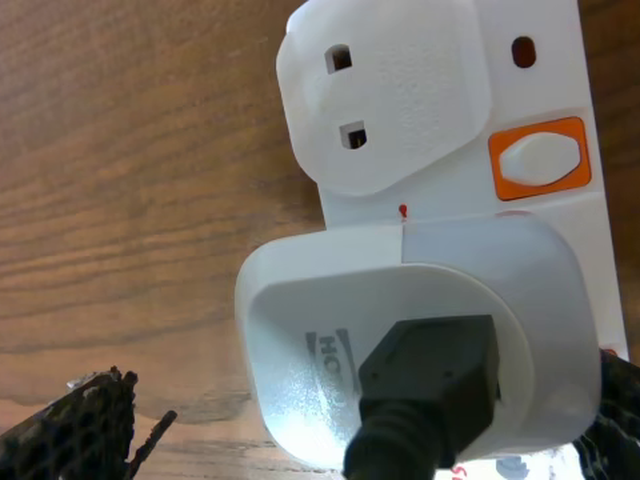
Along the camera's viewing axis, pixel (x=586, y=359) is 6.9 cm out.
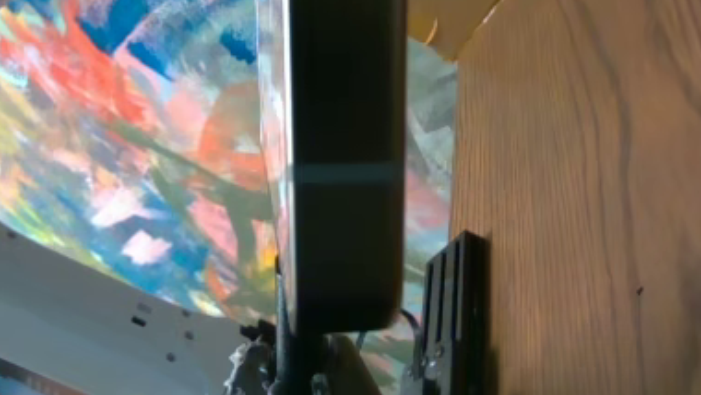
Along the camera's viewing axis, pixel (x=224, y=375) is 33.8 cm out.
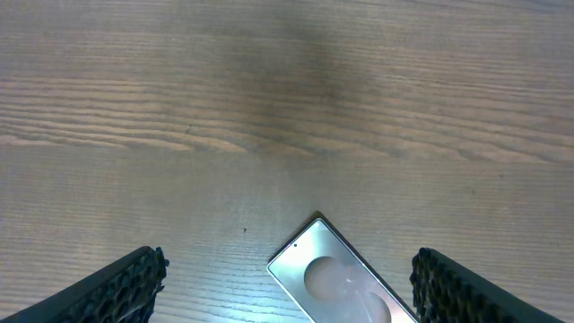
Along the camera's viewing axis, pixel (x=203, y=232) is 31.5 cm out.
